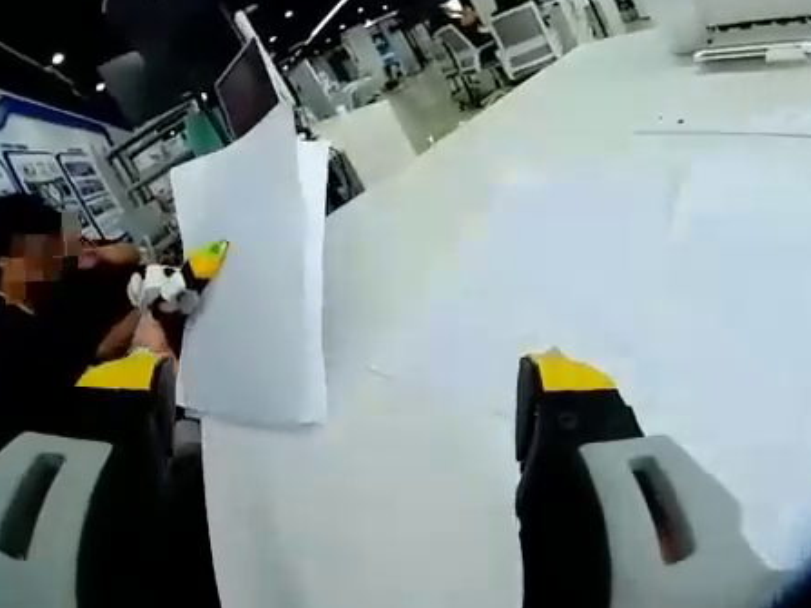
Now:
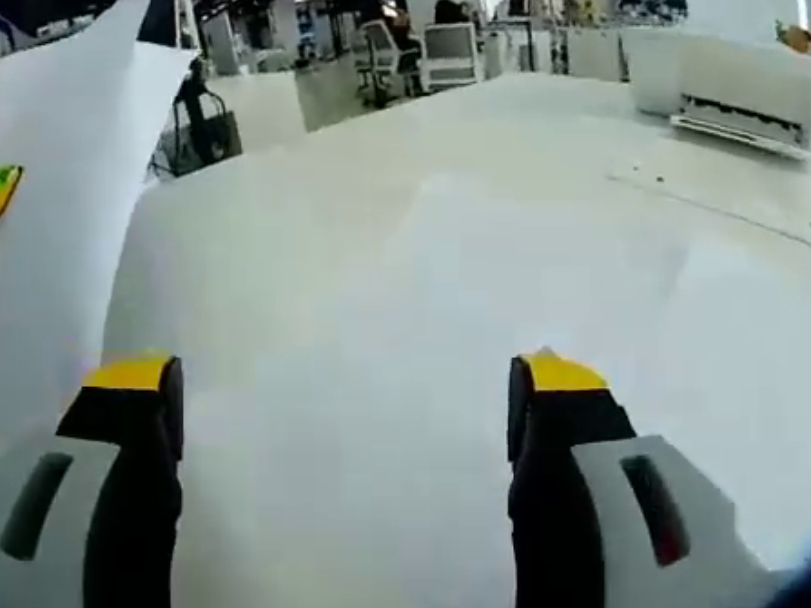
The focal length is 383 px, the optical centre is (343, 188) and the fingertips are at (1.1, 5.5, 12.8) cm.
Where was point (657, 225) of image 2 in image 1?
[679, 166]
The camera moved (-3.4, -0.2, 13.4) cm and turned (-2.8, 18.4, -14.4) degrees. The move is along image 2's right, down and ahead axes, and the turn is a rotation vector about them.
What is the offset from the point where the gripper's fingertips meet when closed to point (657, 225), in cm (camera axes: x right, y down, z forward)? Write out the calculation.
Match in image 1: (679, 166)
Lens distortion: large, but it has little effect on this depth
Without the rotation = (679, 166) rotated by (2.8, -18.4, 14.4) degrees = (503, 208)
Disparity in x = 503 - 657 = -154 px
Pixels from centre = 503 - 343 = 160 px
Depth = (focal length * move right - pixels from centre * move ahead) / disparity = (383 * (-3.4) - 160 * 13.4) / (-154) = (-1302.2 - 2144) / (-154) = -3446.2 / (-154) = 22.4 cm
Right of the camera: about 24.6 cm
Down from the camera: about 3.0 cm
From the fingertips = (right, down, depth) - fingertips = (24.6, 3.0, 22.4) - (1.1, 5.5, 12.8) = (23.5, -2.5, 9.6) cm
Between the fingers? no
